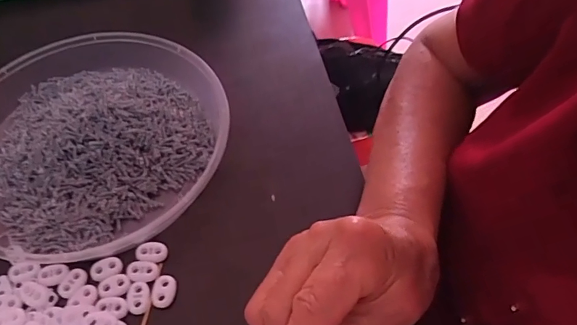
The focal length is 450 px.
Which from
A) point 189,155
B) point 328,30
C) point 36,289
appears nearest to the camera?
point 36,289

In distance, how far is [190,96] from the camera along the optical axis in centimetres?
40.9

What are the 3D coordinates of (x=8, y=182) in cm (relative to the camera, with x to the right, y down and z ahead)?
(-23.3, 1.7, 34.5)

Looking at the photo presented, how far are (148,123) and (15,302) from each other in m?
0.17

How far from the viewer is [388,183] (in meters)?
0.31

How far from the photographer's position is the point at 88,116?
0.34m

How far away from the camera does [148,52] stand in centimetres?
41.8

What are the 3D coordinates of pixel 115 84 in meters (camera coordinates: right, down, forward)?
(-0.158, -0.071, 0.392)

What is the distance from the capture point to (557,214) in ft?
0.84

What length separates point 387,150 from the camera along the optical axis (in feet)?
1.09

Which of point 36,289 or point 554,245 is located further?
point 36,289

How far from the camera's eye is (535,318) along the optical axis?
259 mm

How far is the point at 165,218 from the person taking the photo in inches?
12.08

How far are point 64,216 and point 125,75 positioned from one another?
154 mm

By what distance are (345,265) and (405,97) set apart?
0.604 feet

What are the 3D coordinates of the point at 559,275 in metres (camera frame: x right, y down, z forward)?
(0.138, 0.059, 0.254)

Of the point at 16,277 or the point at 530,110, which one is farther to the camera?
the point at 16,277

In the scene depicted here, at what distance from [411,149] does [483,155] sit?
44 mm

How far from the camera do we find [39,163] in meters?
0.34

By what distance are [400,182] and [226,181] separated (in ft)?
0.45

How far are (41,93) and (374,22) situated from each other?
1112 millimetres

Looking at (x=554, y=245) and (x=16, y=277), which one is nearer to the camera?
(x=554, y=245)

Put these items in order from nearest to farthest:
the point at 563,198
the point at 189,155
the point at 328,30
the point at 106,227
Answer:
the point at 563,198 → the point at 106,227 → the point at 189,155 → the point at 328,30
